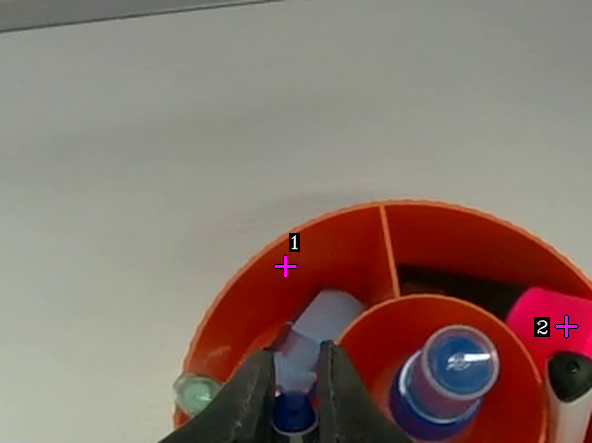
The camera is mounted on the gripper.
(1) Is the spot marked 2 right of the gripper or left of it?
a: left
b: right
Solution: b: right
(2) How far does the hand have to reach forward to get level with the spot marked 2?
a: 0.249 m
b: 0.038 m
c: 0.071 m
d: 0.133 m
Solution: b: 0.038 m
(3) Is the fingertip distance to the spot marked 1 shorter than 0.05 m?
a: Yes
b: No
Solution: b: No
